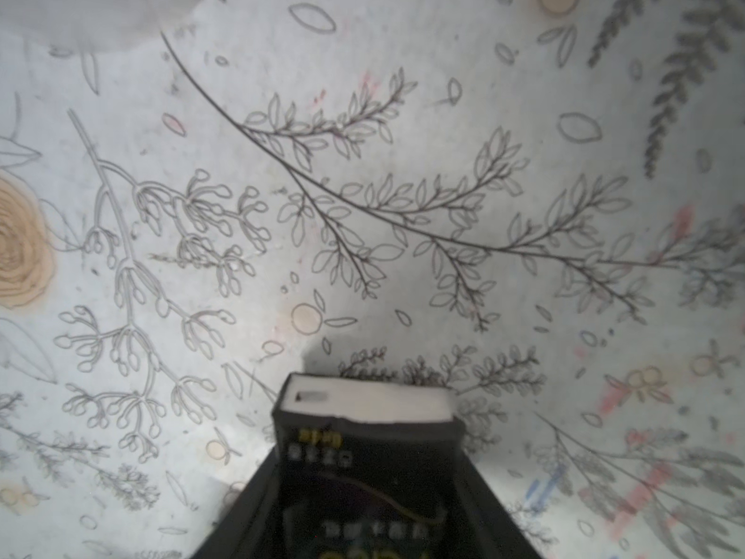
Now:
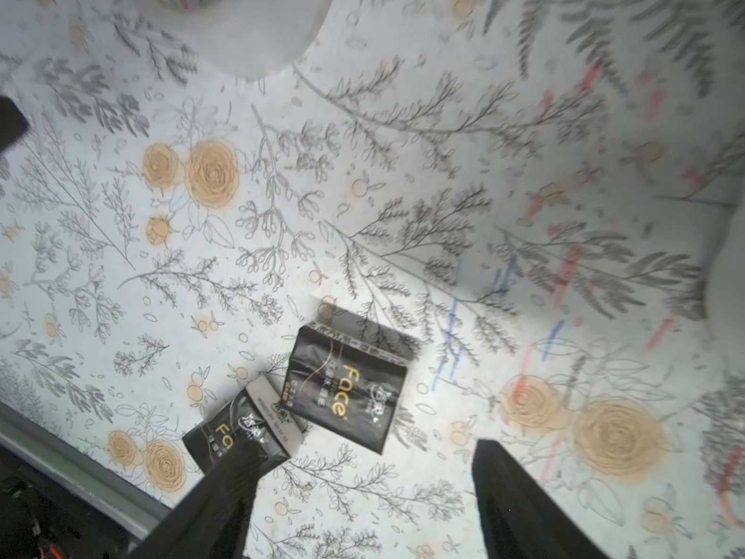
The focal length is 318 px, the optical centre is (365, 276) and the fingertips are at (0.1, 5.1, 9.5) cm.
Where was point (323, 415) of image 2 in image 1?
out of view
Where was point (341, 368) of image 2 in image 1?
out of view
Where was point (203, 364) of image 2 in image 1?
[17, 550]
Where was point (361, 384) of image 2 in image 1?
out of view
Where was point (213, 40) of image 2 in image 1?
out of view
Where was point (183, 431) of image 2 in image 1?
out of view
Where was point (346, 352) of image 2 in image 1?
out of view
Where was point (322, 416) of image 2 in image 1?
out of view
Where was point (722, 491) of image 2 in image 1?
out of view
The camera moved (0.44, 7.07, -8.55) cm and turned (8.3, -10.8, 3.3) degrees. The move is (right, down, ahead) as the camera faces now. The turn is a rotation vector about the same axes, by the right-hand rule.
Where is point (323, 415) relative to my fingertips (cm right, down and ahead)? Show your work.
Same point in image 1: out of view, so can't triangulate
Depth by eye ≈ 16.9 cm
Right of the camera ≈ -2.2 cm
Down from the camera ≈ 6.9 cm
Offset = (right, down, depth) - fingertips = (-2.2, 6.9, 16.9) - (0.1, 5.1, 9.5) = (-2.3, 1.8, 7.4) cm
If I closed now, would that point be between the fingertips? no
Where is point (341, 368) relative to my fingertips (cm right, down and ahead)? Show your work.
Same point in image 1: out of view, so can't triangulate
Depth by eye ≈ 16.5 cm
Right of the camera ≈ -1.2 cm
Down from the camera ≈ 4.5 cm
Offset = (right, down, depth) - fingertips = (-1.2, 4.5, 16.5) - (0.1, 5.1, 9.5) = (-1.3, -0.6, 7.0) cm
If I closed now, would that point be between the fingertips? no
